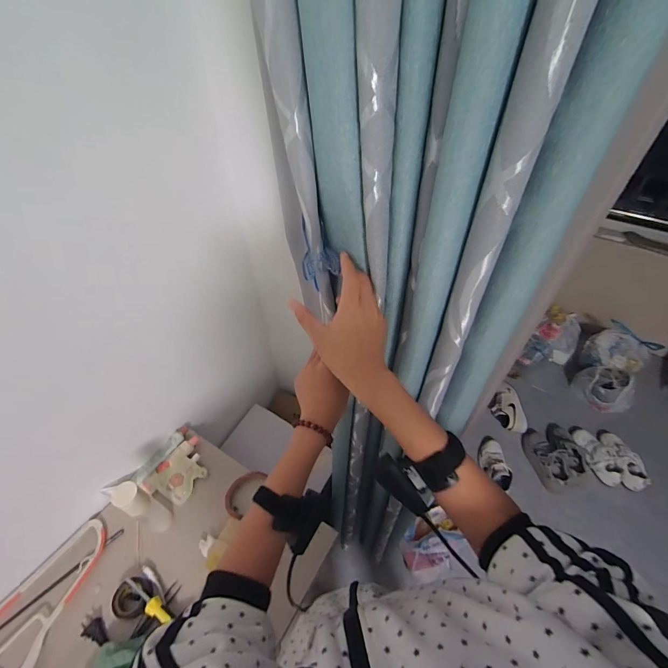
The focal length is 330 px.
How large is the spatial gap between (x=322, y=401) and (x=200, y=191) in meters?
0.46

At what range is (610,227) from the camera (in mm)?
1734

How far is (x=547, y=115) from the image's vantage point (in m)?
0.21

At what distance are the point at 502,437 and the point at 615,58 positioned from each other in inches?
63.23

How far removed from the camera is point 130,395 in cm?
84.7

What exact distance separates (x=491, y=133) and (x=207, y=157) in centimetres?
51.3

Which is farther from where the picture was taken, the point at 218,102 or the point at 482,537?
the point at 218,102

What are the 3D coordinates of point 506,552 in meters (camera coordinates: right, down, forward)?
(0.157, 0.200, 0.304)

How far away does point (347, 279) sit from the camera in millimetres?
366

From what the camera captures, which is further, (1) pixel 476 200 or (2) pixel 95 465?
(2) pixel 95 465

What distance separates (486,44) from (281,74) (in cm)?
16.8

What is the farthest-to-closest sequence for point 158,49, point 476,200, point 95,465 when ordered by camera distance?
point 95,465
point 158,49
point 476,200

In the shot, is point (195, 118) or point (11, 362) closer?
point (195, 118)

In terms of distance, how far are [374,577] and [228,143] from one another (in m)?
1.46

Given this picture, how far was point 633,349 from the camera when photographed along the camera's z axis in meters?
1.57

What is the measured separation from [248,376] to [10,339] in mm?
522

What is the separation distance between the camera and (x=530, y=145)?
0.730 ft

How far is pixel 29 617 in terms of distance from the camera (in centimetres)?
55.7

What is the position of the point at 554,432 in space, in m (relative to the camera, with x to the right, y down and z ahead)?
(0.987, 0.440, 1.489)

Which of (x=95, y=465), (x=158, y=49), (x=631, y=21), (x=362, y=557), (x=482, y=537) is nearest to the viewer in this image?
(x=631, y=21)

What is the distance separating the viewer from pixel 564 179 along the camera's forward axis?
237mm

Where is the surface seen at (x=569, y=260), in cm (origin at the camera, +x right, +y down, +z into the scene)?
(29.1, -9.1, 41.1)

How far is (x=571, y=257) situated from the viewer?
1.337 ft
